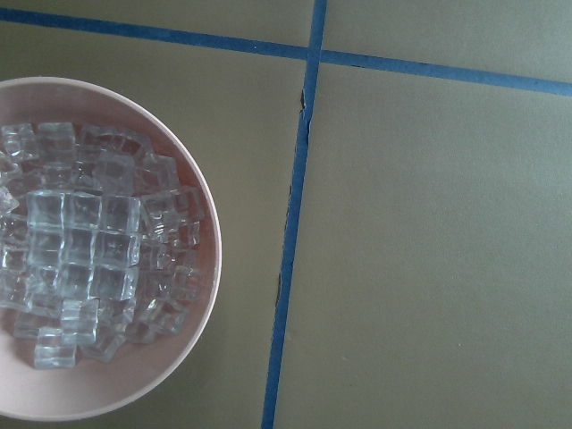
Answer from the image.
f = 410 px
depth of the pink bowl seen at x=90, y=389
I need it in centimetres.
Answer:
roughly 27.0 centimetres
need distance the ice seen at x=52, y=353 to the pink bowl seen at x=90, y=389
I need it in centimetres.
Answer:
roughly 4.0 centimetres
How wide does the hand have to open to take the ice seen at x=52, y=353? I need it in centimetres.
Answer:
roughly 2.6 centimetres
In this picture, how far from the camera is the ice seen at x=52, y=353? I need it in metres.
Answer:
roughly 0.283 metres
